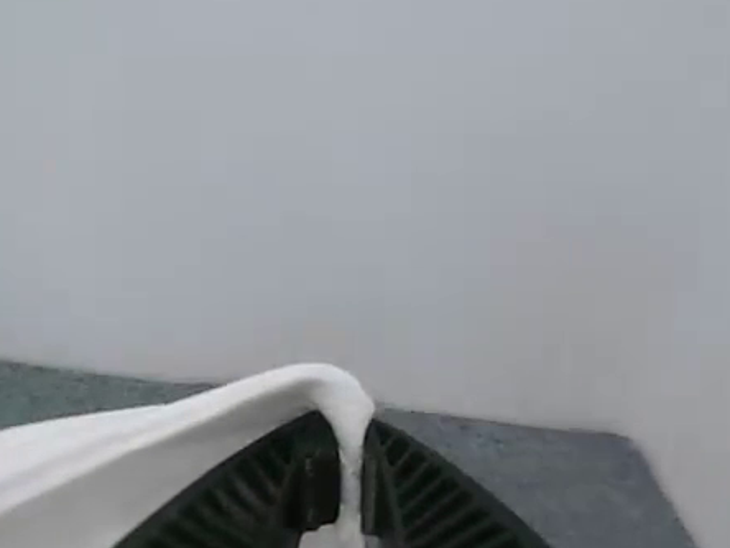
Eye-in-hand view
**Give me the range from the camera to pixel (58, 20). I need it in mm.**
456 millimetres.

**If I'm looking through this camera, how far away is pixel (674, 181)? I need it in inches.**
23.1 inches.

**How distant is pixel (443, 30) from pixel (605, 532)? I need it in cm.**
40.2 centimetres.

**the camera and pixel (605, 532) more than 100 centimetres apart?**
No.

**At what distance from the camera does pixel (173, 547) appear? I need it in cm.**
9.1 centimetres.

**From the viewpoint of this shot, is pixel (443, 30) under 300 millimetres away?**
No.

